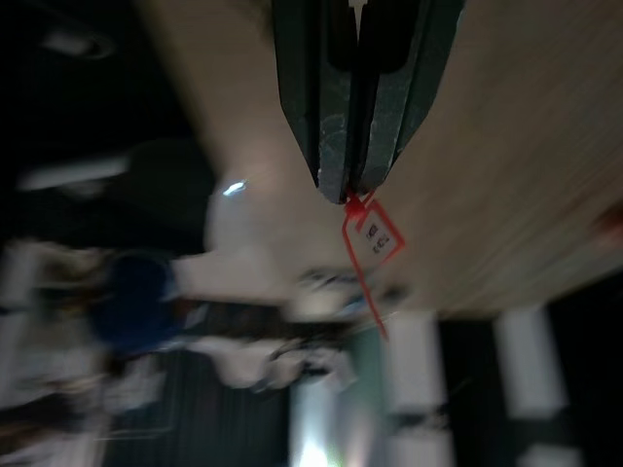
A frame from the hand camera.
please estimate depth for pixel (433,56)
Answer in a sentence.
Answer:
Seen from the camera, pixel (433,56) lies at a depth of 6.6 cm.
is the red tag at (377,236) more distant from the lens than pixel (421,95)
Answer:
yes
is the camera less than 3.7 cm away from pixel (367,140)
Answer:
no
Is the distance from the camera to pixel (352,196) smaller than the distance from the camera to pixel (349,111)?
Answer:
no
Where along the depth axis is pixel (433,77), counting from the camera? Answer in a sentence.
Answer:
The camera sees pixel (433,77) at a depth of 6.9 cm.
